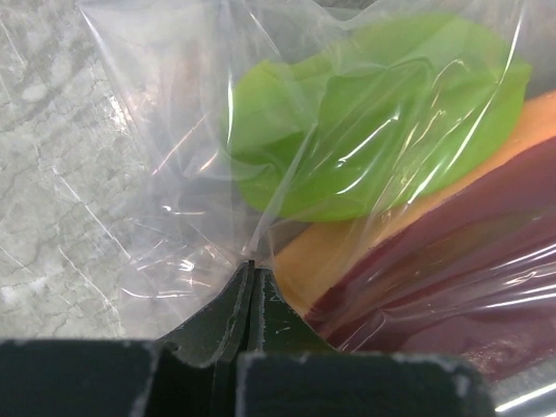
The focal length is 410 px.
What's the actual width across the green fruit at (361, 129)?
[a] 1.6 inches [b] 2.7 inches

[b]

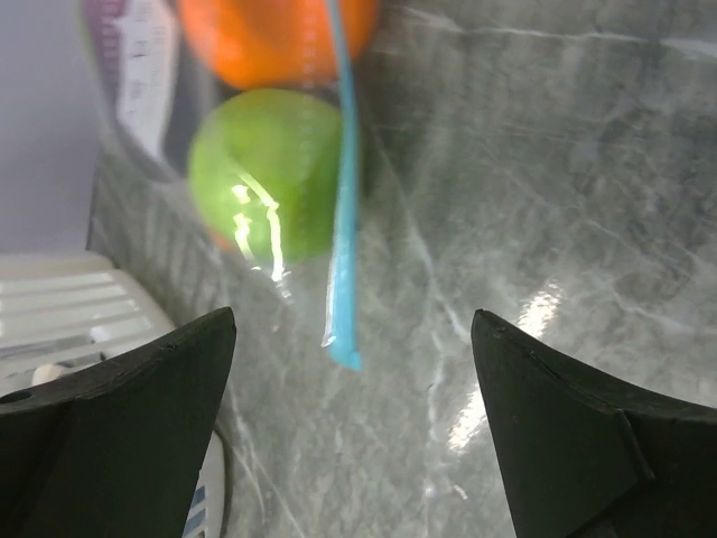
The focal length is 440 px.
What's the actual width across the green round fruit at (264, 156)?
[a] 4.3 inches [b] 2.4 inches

[b]

